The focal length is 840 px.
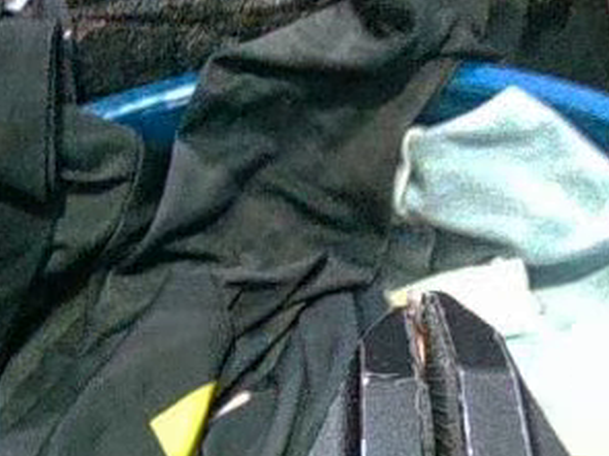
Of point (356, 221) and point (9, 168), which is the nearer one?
point (9, 168)

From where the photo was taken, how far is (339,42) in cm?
27.0

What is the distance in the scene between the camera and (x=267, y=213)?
11.25 inches

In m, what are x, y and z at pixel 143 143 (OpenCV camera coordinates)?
(-0.052, -0.027, 0.267)

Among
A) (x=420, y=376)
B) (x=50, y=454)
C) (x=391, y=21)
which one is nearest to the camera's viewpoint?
(x=420, y=376)

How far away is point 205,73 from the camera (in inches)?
10.83

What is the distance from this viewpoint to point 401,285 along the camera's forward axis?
274mm

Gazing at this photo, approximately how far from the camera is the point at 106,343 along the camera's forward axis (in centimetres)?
25.6

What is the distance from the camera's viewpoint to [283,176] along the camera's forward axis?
28.6 centimetres

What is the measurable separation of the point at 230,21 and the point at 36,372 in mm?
132

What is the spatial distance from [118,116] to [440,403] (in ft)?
0.679

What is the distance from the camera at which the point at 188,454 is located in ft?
0.772

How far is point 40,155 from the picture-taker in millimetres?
236

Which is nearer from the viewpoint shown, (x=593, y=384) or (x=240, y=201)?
(x=593, y=384)

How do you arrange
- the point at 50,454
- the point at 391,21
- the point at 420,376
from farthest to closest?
the point at 391,21 → the point at 50,454 → the point at 420,376

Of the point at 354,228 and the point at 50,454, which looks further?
the point at 354,228

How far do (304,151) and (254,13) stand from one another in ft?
0.167

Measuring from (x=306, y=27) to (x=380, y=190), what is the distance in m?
0.059

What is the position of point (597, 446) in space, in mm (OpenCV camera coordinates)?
(81, 61, 229)

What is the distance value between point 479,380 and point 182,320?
0.588 feet

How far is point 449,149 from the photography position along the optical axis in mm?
265

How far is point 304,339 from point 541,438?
7.02 inches

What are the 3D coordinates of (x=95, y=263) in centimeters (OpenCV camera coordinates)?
(-6.6, 1.1, 26.4)
